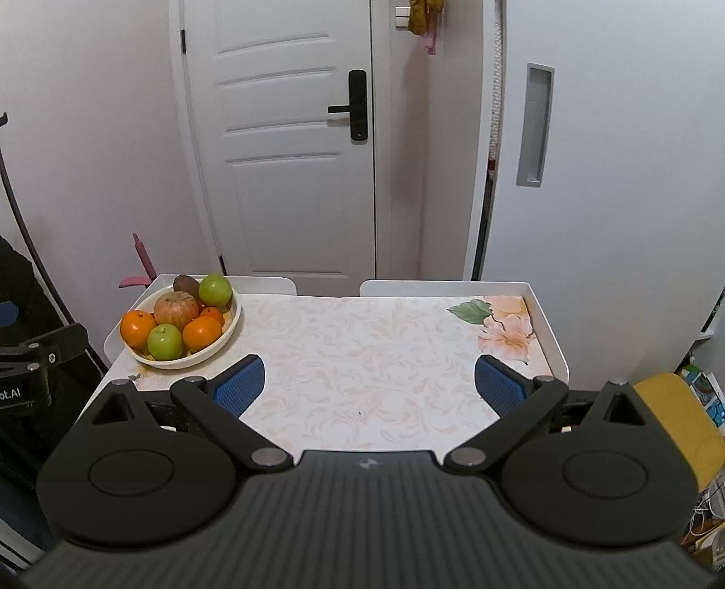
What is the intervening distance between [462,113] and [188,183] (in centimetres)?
122.8

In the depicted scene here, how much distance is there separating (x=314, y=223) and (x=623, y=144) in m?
1.195

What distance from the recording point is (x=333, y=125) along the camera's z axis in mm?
1171

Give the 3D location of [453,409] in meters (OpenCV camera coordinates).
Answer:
(0.100, 0.148, 0.363)

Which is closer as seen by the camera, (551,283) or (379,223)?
(551,283)

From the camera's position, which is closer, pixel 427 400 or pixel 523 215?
pixel 427 400

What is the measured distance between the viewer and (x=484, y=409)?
0.359m

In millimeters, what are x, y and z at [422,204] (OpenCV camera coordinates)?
(224, -315, 1327)

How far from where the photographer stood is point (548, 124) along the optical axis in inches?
16.56

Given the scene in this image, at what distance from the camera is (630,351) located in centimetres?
69.6

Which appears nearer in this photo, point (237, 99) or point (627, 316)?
point (627, 316)

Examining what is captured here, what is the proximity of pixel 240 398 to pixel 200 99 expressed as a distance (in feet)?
4.661

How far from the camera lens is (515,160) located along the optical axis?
18.17 inches

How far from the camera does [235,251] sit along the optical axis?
151.6 centimetres

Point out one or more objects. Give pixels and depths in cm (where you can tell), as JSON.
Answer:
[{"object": "white panelled door", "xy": [281, 159], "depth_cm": 125.5}, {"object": "white rimmed table", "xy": [535, 295]}, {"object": "floral-print tablecloth", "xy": [363, 354], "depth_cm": 44.2}]

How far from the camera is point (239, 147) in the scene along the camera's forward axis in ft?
4.034

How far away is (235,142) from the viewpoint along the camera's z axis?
3.983ft

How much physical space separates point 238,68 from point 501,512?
4.639 ft
